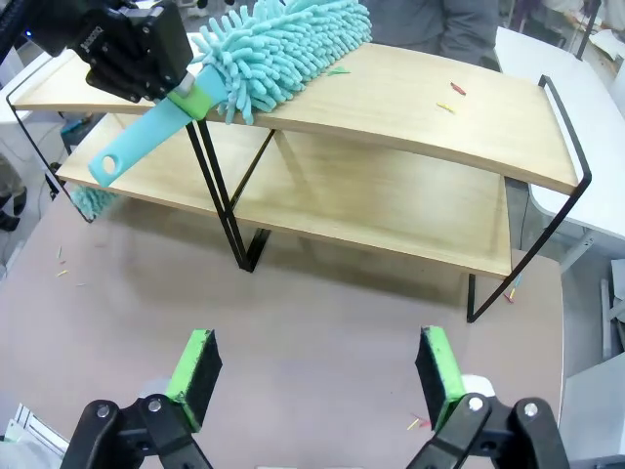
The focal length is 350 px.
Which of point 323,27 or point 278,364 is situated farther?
point 278,364

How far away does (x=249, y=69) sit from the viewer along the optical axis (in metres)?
0.284

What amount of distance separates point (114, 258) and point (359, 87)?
57.1 centimetres

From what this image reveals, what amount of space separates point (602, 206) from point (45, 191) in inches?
99.57

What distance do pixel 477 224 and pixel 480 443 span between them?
437 millimetres

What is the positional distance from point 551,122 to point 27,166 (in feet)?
8.741

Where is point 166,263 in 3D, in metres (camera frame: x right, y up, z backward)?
(-0.277, -0.041, -0.630)

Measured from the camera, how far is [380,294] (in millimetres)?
589

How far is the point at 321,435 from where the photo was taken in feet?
1.536

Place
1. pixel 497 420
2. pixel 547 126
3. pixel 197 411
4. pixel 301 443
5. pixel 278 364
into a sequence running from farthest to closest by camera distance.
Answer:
pixel 278 364, pixel 301 443, pixel 547 126, pixel 197 411, pixel 497 420

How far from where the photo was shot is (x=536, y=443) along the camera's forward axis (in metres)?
0.065

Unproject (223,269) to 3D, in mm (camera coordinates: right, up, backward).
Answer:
(-162, -49, -622)

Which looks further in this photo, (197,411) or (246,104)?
(246,104)

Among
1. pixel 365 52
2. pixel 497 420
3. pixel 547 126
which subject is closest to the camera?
pixel 497 420

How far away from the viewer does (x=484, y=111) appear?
33.1 centimetres

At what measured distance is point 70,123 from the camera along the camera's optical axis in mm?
1721

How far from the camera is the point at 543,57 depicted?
1154 millimetres

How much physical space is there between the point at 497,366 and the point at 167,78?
59.9cm

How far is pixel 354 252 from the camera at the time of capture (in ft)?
2.079

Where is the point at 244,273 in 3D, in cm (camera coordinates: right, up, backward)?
(-12.1, -5.6, -61.6)

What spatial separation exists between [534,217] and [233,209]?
1.498 m

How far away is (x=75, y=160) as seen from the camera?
57.4cm

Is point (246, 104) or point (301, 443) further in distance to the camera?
point (301, 443)
